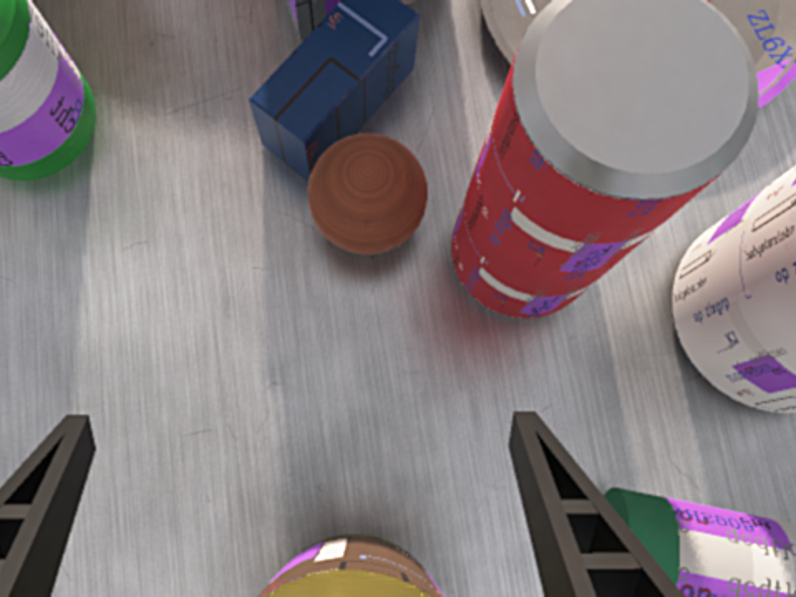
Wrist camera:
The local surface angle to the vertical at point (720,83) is 90 degrees.
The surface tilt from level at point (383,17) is 0 degrees.
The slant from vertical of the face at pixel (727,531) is 48 degrees.
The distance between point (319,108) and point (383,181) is 3.5 cm.
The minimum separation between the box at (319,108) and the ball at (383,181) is 0.3 cm.
